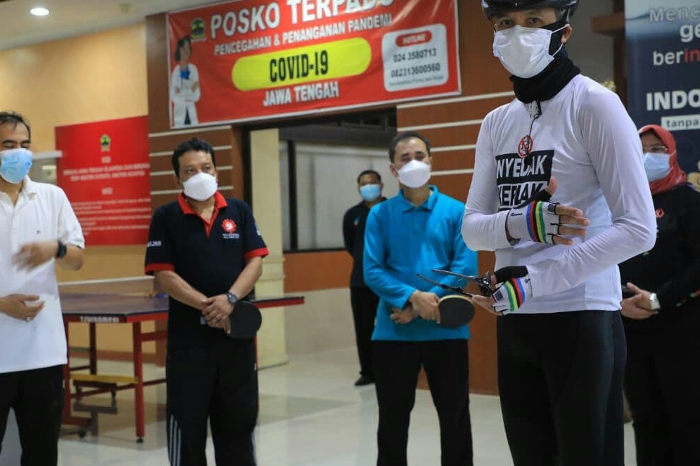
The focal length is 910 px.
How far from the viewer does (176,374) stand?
3.87m

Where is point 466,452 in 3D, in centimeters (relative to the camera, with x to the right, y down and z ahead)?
(51, 98, 410)

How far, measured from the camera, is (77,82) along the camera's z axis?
9.85 meters

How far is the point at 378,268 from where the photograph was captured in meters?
4.11

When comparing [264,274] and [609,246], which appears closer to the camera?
[609,246]

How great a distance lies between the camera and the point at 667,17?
19.1 ft

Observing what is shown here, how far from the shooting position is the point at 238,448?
4.01 meters

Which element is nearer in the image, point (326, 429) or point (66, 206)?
point (66, 206)

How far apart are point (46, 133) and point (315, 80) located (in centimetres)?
378

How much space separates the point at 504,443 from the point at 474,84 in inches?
114

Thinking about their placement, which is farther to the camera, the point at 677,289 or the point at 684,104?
the point at 684,104

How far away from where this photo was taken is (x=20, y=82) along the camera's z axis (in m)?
10.3

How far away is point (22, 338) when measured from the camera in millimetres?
3285

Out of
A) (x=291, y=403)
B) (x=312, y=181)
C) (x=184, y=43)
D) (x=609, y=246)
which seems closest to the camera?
(x=609, y=246)

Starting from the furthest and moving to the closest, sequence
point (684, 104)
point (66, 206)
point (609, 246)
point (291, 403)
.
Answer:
1. point (291, 403)
2. point (684, 104)
3. point (66, 206)
4. point (609, 246)

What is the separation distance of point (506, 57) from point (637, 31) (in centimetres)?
428

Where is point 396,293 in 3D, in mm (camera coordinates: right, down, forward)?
(200, 261, 3960)

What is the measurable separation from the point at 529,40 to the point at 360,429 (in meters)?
4.41

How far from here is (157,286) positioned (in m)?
6.64

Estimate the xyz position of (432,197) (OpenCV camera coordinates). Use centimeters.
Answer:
(37, -16, 413)

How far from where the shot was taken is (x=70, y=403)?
6.23 m

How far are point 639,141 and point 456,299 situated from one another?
83.4 inches

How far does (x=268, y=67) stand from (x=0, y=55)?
4.03 meters
